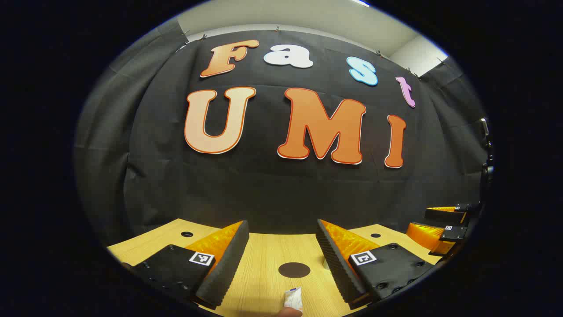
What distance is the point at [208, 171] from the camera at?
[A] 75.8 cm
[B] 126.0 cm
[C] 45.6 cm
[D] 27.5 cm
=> C
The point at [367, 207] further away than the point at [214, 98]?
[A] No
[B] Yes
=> B
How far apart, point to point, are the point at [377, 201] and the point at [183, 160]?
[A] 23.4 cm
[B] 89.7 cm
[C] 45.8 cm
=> B
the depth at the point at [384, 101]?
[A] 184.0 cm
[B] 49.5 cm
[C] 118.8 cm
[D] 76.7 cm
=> B
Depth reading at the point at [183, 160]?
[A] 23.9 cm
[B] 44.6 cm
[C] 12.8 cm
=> B
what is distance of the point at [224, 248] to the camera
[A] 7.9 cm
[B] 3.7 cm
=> A
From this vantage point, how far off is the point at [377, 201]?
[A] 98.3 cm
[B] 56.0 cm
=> B
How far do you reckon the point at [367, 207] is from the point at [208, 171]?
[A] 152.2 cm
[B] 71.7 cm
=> B
